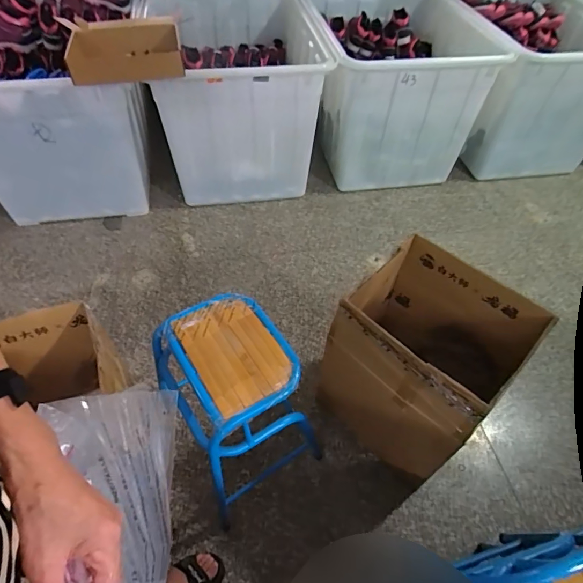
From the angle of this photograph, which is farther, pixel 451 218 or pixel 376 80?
pixel 451 218

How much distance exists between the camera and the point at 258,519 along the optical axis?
1142 millimetres

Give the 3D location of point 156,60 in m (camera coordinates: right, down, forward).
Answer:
(-0.451, -0.771, 1.361)

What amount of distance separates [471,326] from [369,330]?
0.398 meters

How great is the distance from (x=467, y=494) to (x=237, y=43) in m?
2.284

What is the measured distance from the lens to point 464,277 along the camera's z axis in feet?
3.384

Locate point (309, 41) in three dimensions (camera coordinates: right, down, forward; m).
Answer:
(0.076, -1.051, 1.715)

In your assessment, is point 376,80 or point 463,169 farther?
point 463,169

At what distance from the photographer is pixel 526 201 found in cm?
194.3

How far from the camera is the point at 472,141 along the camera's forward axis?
1973mm

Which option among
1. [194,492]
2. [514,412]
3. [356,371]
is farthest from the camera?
[514,412]

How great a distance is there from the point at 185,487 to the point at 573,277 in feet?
5.419

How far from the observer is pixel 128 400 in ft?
1.866

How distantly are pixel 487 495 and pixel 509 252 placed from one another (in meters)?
1.011

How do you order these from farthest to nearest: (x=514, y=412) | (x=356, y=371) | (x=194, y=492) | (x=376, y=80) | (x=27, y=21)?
(x=27, y=21)
(x=376, y=80)
(x=514, y=412)
(x=194, y=492)
(x=356, y=371)

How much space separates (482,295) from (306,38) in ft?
4.487

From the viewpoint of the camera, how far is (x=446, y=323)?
1.192 meters

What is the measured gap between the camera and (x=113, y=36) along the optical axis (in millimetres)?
1429

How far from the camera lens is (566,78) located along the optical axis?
1613 millimetres

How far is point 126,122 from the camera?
160.2 cm

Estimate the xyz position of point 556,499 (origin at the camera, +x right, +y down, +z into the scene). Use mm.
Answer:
(759, 595, 1165)

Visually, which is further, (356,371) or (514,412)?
(514,412)

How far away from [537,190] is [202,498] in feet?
6.587
